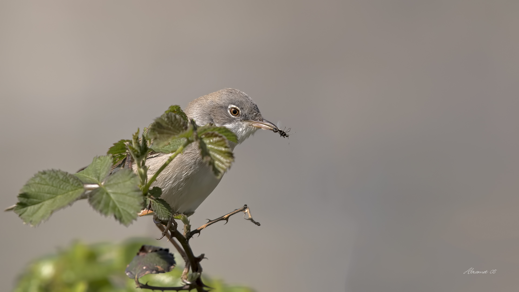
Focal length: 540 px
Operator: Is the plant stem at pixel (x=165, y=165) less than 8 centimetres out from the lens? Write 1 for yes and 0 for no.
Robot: 0
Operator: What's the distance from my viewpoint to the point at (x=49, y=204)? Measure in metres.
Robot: Approx. 0.184 metres
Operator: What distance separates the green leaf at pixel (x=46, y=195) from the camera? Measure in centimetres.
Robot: Approx. 18.5 centimetres
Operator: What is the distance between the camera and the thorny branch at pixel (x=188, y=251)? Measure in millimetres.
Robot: Approx. 207 millimetres
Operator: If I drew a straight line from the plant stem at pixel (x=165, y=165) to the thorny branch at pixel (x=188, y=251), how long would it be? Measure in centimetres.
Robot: Approx. 3.7 centimetres
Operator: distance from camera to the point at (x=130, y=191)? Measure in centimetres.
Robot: Approx. 18.3 centimetres
